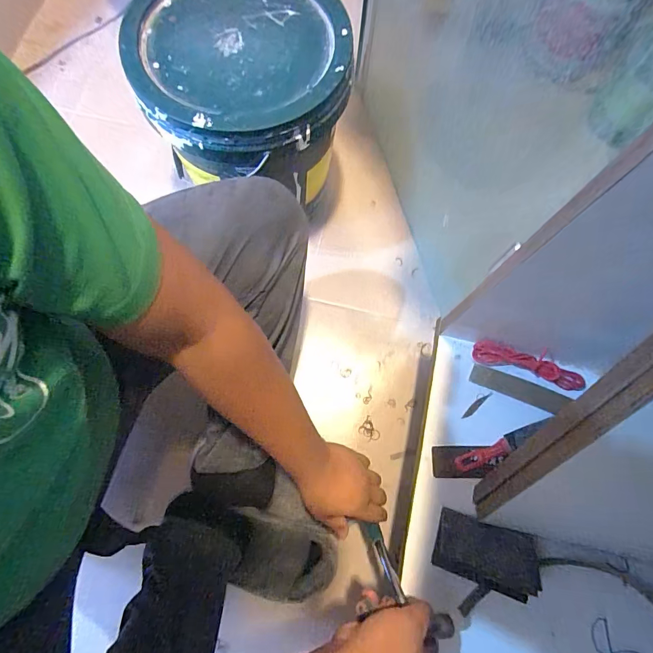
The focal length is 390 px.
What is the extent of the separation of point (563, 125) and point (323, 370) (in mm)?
787

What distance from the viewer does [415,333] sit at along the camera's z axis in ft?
2.451

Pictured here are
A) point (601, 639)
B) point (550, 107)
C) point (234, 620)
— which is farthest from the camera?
point (550, 107)

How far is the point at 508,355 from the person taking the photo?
546 millimetres

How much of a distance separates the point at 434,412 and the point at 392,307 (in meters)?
0.258

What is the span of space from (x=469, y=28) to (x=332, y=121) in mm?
517

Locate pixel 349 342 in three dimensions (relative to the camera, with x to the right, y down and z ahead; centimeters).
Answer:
(4.4, 3.0, 74.8)

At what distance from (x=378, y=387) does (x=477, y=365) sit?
0.681 feet

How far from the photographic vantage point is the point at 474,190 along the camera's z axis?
1.005 meters

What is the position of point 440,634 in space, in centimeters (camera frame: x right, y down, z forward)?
(12.9, 34.8, 43.7)

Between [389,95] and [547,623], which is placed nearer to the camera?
[547,623]

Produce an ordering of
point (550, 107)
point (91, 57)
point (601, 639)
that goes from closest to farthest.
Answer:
point (601, 639)
point (550, 107)
point (91, 57)

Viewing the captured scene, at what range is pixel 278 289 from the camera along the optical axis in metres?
0.487

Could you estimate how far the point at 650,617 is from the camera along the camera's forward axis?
48.8 cm

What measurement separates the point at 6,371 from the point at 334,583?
23.85 inches

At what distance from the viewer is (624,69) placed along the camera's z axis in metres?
0.795

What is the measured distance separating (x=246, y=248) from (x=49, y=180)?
0.258 meters

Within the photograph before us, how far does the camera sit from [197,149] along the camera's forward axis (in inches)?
20.29

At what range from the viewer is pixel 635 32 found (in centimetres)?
73.9

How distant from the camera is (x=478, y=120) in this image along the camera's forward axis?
89.4cm

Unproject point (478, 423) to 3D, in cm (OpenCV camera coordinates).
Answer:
(21.6, 13.8, 55.0)

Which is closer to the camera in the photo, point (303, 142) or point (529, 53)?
point (303, 142)

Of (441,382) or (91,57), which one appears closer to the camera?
(441,382)
